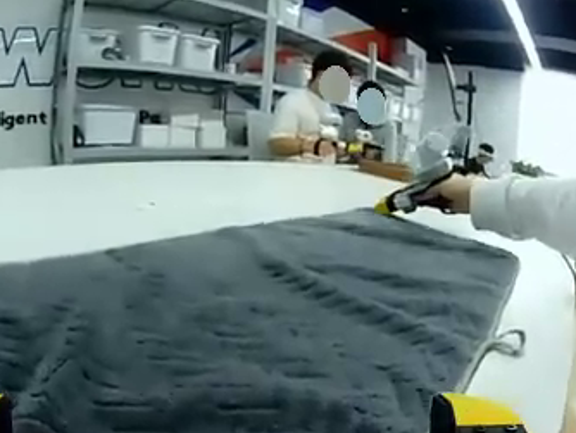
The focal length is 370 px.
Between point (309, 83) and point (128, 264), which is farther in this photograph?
point (309, 83)

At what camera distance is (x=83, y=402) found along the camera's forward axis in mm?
138

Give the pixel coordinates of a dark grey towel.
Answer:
[209,347]

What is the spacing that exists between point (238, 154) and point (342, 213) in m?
2.232

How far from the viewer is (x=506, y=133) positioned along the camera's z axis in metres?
5.643

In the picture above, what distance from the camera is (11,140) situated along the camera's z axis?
2.003 m

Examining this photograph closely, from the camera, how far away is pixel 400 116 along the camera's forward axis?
446.5 centimetres

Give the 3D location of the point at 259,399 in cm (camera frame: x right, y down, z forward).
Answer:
(-1.2, 9.4, 17.2)

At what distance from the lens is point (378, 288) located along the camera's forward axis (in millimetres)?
342

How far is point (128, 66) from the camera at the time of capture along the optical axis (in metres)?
1.952

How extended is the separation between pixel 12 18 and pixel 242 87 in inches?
83.22

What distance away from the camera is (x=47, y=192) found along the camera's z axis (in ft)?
1.913

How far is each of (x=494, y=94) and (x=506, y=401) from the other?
7.102 m

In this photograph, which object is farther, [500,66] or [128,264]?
[500,66]

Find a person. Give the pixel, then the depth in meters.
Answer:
[309, 112], 1.905 meters

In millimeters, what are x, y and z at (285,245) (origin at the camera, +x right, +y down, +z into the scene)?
(-3, 34, 428)

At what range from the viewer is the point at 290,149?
187.7 centimetres

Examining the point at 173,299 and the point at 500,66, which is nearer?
the point at 173,299

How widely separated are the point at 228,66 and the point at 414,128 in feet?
9.938

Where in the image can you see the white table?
(54, 197)
